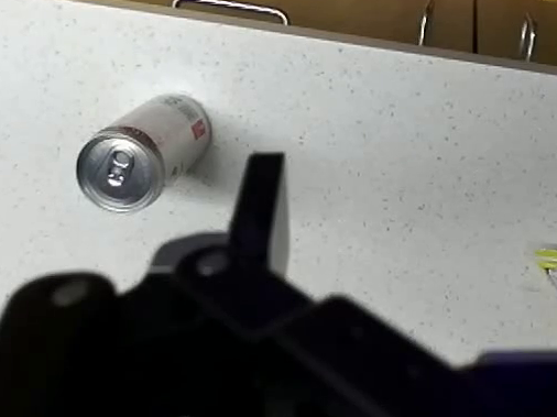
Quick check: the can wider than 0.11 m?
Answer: no
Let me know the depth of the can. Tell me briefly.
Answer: I'd estimate 0.501 m.
